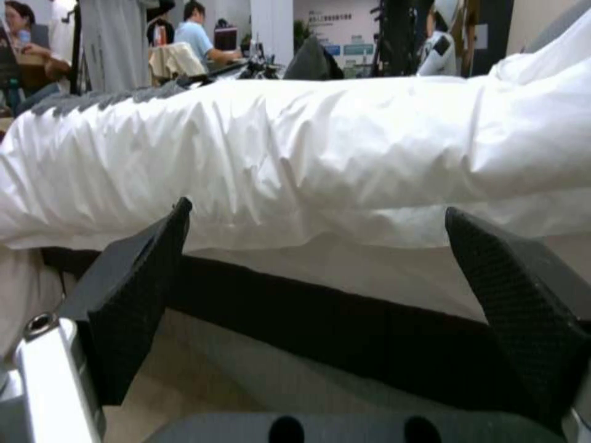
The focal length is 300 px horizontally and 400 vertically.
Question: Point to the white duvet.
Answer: column 321, row 160

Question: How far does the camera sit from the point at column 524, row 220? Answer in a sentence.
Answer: The camera is 31.2 centimeters from the point at column 524, row 220.

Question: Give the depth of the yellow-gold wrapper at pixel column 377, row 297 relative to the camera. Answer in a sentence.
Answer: I can't answer that: there isn't a yellow-gold wrapper in the photo.

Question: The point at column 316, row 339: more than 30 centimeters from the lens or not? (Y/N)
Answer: Y

